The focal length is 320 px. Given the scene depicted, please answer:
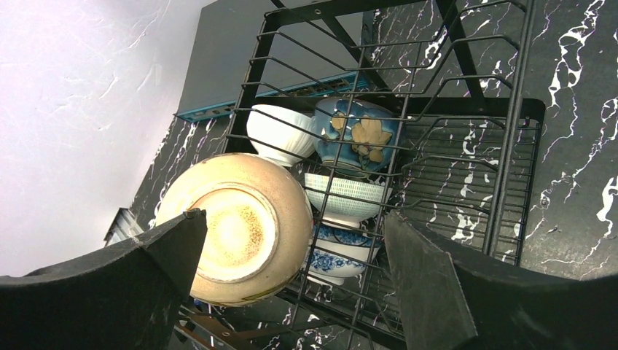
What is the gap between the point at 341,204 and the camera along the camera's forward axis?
14.19 inches

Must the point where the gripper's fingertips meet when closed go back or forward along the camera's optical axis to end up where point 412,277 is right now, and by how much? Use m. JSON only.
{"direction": "back", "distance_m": 0.041}

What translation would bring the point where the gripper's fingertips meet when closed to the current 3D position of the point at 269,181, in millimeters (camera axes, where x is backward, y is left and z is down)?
(-53, 18, -15)

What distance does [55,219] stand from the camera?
0.71m

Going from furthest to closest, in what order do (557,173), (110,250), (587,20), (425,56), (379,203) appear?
(425,56) > (587,20) > (557,173) > (379,203) > (110,250)

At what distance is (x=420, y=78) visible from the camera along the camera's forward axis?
18.10 inches

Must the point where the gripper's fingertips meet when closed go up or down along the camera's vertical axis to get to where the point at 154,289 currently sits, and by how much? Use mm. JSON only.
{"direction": "down", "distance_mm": 17}

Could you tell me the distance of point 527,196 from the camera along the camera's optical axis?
349 mm

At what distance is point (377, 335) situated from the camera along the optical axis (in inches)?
14.89

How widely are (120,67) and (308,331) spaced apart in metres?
0.68

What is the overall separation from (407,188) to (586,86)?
22.5cm

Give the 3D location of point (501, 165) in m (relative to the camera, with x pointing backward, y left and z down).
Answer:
(-0.155, -0.094, -0.006)

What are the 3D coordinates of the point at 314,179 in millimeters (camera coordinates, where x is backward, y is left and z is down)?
(-371, -6, 1)

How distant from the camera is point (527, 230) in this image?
342mm

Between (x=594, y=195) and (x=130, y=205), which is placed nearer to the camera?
(x=594, y=195)

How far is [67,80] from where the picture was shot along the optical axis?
639 millimetres

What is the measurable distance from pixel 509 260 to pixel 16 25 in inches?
33.64

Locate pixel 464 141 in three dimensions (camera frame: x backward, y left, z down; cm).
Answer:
(-40.1, -19.8, -4.7)

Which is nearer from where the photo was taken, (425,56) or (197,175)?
(197,175)

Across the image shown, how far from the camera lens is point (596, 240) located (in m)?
0.31

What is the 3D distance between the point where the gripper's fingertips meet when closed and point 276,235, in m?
0.05

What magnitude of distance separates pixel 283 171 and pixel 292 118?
223 millimetres

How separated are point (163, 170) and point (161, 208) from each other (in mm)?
603

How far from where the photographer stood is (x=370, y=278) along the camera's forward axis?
0.40 m

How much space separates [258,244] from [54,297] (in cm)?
13.4

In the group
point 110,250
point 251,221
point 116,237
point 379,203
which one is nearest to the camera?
point 110,250

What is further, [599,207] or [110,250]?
[599,207]
